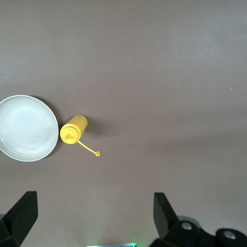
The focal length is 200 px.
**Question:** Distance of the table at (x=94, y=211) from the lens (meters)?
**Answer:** About 0.649 meters from the camera.

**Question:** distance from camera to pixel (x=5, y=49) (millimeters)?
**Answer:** It's 526 millimeters away.

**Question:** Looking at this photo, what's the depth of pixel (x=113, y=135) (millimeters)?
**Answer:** Close to 594 millimeters.

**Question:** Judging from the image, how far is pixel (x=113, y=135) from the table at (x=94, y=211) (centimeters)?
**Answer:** Around 26.8 centimeters.

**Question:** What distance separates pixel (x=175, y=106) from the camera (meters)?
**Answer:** I'd estimate 0.585 meters.

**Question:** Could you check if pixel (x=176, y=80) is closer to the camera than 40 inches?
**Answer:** Yes.

